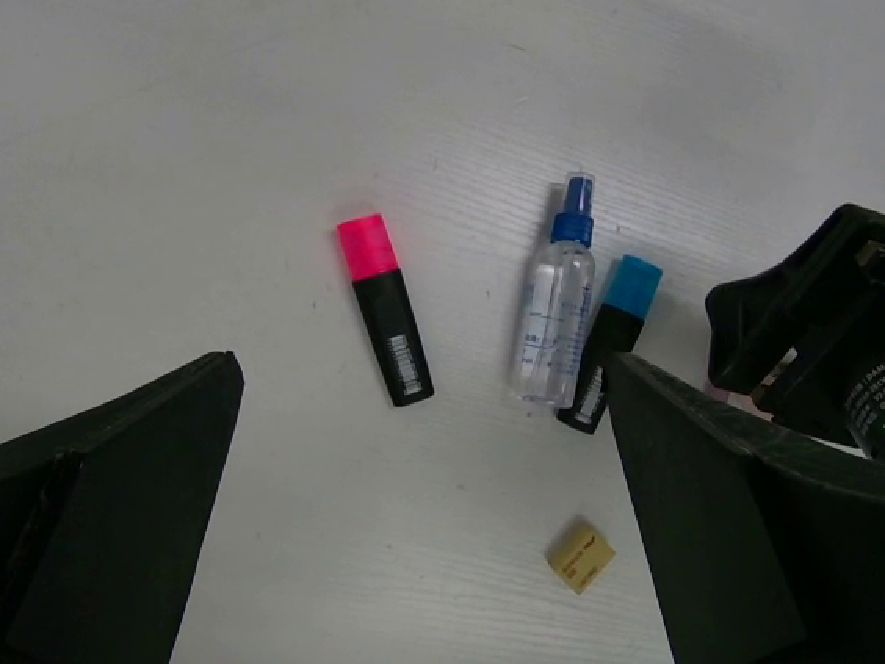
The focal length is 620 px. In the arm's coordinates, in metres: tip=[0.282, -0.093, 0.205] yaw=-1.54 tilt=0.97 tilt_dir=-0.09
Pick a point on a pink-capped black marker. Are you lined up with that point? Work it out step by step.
Pink-capped black marker: at (373, 267)
Where the gripper would land if lowered straight down: (380, 354)
Error right in the picture ≈ -0.004 m
Error up in the picture ≈ 0.047 m
Picture right, in the arm's axes = (cos(yaw), sin(yaw)) = (cos(-1.54), sin(-1.54)) = (0.031, -1.000)
Picture up, in the arm's axes = (-sin(yaw), cos(yaw)) = (1.000, 0.031)
Move = error right × picture right + error up × picture up = -0.004 × (0.031, -1.000) + 0.047 × (1.000, 0.031) = (0.047, 0.005) m
Target = tip + move = (0.282, -0.093) + (0.047, 0.005) = (0.329, -0.088) m
Length of the move = √(0.047² + 0.005²) = 0.047 m
Lined up (within 0.02 m)? 0.047 ≥ 0.02, so no
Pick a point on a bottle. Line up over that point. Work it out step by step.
Bottle: at (561, 274)
Where the gripper would land if lowered straight down: (380, 354)
Error right in the picture ≈ 0.099 m
Error up in the picture ≈ 0.043 m
Picture right, in the arm's axes = (cos(yaw), sin(yaw)) = (cos(-1.54), sin(-1.54)) = (0.031, -1.000)
Picture up, in the arm's axes = (-sin(yaw), cos(yaw)) = (1.000, 0.031)
Move = error right × picture right + error up × picture up = 0.099 × (0.031, -1.000) + 0.043 × (1.000, 0.031) = (0.046, -0.098) m
Target = tip + move = (0.282, -0.093) + (0.046, -0.098) = (0.328, -0.191) m
Length of the move = √(0.046² + (-0.098)²) = 0.108 m
Lined up before moving (within 0.02 m)? 0.108 ≥ 0.02, so no
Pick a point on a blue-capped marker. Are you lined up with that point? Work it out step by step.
Blue-capped marker: at (627, 301)
Where the gripper would land if lowered straight down: (380, 354)
Error right in the picture ≈ 0.141 m
Error up in the picture ≈ 0.029 m
Picture right, in the arm's axes = (cos(yaw), sin(yaw)) = (cos(-1.54), sin(-1.54)) = (0.031, -1.000)
Picture up, in the arm's axes = (-sin(yaw), cos(yaw)) = (1.000, 0.031)
Move = error right × picture right + error up × picture up = 0.141 × (0.031, -1.000) + 0.029 × (1.000, 0.031) = (0.033, -0.140) m
Target = tip + move = (0.282, -0.093) + (0.033, -0.140) = (0.315, -0.233) m
Length of the move = √(0.033² + (-0.140)²) = 0.144 m
Lined up (within 0.02 m)? 0.144 ≥ 0.02, so no
